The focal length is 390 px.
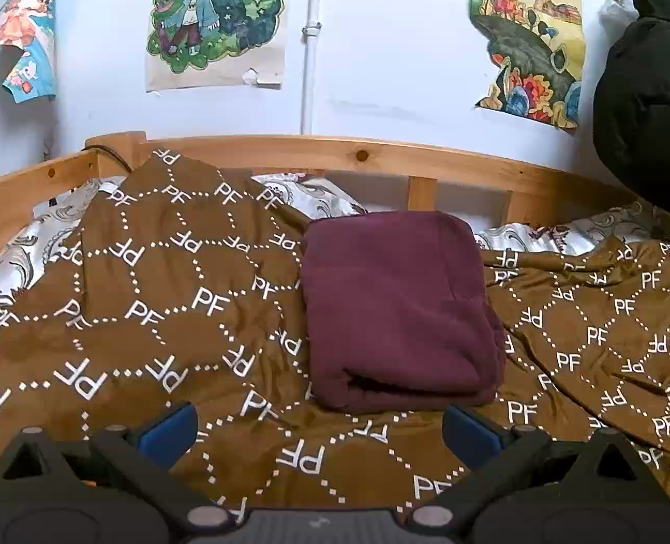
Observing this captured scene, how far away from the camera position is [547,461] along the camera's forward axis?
0.077 metres

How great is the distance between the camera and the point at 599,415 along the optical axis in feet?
1.045

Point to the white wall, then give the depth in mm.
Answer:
(369,57), 624 mm

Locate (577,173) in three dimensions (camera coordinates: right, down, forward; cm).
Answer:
(52.7, -22.8, 69.8)

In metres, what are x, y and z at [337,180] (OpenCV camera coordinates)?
(0.005, -0.163, 0.667)

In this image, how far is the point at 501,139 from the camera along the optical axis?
0.680m

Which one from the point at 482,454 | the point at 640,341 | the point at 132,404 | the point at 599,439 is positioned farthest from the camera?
the point at 640,341

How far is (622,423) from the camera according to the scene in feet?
0.982

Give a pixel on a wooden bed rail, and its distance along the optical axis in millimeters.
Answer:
(369, 152), 627 millimeters

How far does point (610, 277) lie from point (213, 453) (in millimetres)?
560

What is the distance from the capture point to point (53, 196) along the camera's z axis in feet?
1.499

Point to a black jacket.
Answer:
(668, 92)

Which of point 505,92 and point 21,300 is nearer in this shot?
point 21,300

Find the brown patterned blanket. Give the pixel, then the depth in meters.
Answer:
(151,315), 0.332 meters

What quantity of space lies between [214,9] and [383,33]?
31.6 cm

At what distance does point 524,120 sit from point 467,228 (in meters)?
0.410

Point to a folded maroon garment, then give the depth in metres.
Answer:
(395, 310), 0.367 metres

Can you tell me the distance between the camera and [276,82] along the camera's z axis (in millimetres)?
639

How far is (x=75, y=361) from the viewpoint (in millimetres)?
227

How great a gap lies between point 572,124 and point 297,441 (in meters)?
0.800

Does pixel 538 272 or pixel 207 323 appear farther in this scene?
pixel 538 272

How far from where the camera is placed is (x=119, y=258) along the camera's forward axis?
1.135 feet
